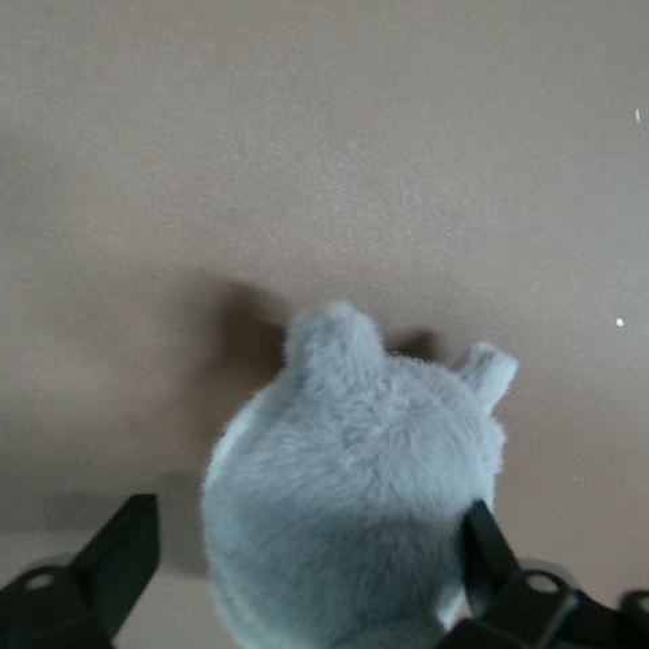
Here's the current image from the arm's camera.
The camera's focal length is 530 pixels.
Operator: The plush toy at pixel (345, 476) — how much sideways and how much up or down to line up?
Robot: right by 12 millimetres; up by 32 millimetres
